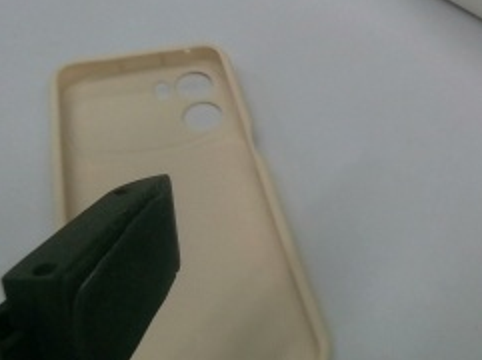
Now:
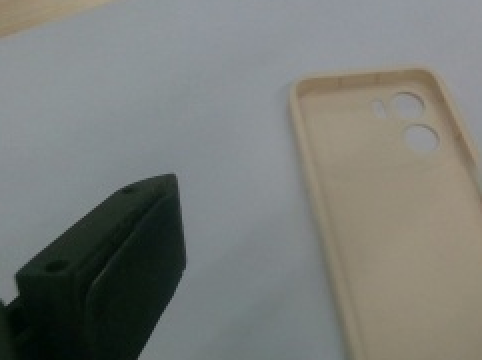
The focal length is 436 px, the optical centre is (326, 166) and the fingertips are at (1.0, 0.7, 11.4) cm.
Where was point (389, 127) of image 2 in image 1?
[169, 107]
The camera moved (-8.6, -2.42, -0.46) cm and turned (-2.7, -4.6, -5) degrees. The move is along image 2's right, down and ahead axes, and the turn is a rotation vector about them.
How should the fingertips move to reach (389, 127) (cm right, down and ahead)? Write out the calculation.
In image 1: (169, 107)
Lens distortion: small
Corrected for the turn = (169, 107) rotated by (2.7, 4.6, 5) degrees = (213, 76)
Parallax in x = 213 - 389 = -176 px
Pixels from centre = 213 - 326 = -113 px
Depth = (focal length · move right - pixels from centre · move ahead) / parallax = (436 · (-8.6) - (-113) · (-0.46)) / (-176) = (-3749.6 - 51.98) / (-176) = -3801.58 / (-176) = 21.6 cm
Right of the camera = (x - centre x) · depth / focal length = (389 - 326) · 21.6 / 436 = 3.1 cm
Down from the camera = (y - centre y) · depth / focal length = (127 - 166) · 21.6 / 436 = -1.9 cm
Offset = (right, down, depth) - fingertips = (3.1, -1.9, 21.6) - (1.0, 0.7, 11.4) = (2.1, -2.6, 10.2) cm
If I closed now, would that point be between the fingertips? no
